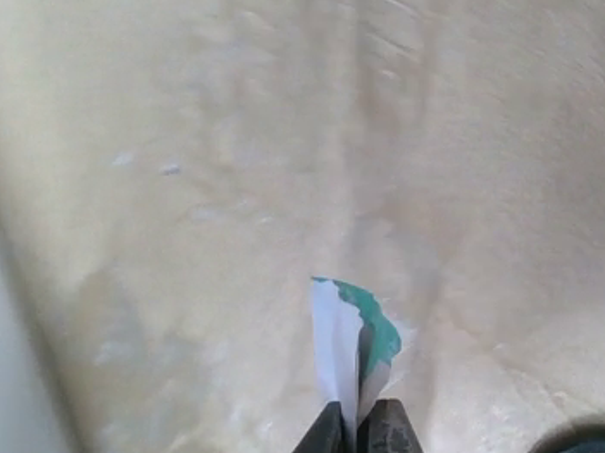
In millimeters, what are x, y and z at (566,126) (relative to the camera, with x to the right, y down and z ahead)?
(59, -23, 162)

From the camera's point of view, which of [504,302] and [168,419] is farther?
[168,419]

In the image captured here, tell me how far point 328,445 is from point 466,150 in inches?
3.29

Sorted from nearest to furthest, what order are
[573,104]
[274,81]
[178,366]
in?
[573,104], [274,81], [178,366]

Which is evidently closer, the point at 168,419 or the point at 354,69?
the point at 354,69

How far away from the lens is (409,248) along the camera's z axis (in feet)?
0.586

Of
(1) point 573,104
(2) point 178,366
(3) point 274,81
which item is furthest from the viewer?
(2) point 178,366

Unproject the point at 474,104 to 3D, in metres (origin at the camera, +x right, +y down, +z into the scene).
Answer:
(0.040, -0.028, 0.168)

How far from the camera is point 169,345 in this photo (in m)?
0.204

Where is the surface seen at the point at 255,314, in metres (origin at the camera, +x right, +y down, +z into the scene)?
(-0.011, 0.023, 0.194)

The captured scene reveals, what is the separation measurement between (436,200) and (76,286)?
0.101 m

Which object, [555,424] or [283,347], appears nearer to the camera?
[555,424]

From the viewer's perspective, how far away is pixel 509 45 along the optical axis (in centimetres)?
16.4

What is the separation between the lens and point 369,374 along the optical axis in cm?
13.0

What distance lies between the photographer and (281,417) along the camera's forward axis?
0.645 ft

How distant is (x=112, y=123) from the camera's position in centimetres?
19.9

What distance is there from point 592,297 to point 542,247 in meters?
0.017

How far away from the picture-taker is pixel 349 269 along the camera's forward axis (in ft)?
0.604

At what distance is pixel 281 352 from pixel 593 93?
99 millimetres

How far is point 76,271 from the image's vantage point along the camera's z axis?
0.209m

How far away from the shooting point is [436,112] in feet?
0.563

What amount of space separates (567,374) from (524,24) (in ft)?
0.269

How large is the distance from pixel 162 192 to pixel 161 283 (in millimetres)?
24
